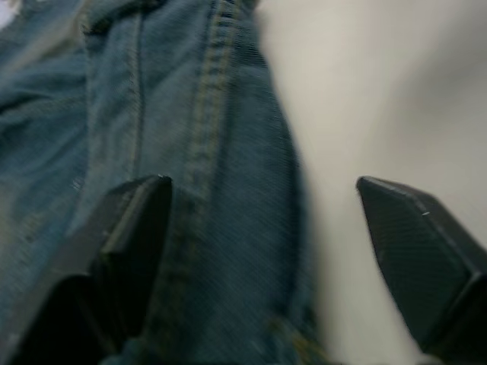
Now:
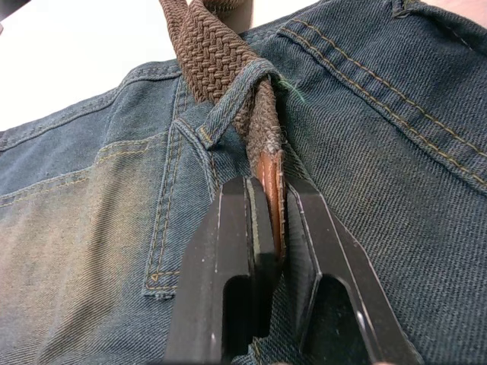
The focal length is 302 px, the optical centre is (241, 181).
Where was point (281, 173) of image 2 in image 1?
moved
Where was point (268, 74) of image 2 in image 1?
moved
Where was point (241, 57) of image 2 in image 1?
moved
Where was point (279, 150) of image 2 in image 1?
moved
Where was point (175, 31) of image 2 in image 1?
out of view
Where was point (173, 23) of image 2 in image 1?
out of view
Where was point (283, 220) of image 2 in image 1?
moved
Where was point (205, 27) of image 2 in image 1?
out of view
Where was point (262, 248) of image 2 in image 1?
on the gripper
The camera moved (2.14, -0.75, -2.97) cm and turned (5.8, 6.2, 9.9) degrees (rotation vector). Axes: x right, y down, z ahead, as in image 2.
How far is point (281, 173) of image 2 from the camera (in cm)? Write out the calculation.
In image 1: it moved, so can't triangulate
Estimated depth ≈ 7.9 cm
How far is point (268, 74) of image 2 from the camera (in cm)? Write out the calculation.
In image 1: it moved, so can't triangulate
Estimated depth ≈ 10.1 cm
